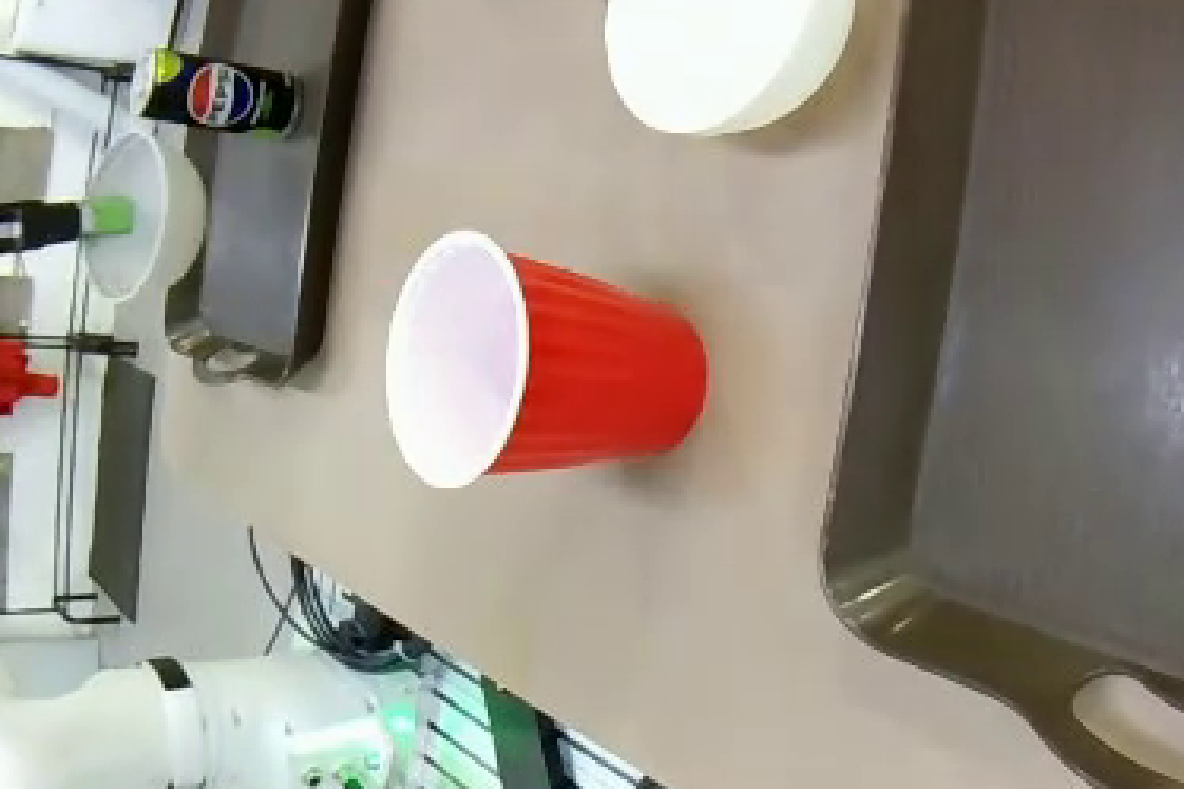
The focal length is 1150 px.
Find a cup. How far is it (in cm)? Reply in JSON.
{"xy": [523, 362], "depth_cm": 39.7}
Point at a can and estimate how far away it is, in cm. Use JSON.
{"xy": [178, 87], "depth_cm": 70.4}
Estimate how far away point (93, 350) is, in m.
3.728
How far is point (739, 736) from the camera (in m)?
0.463
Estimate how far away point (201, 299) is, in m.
0.890
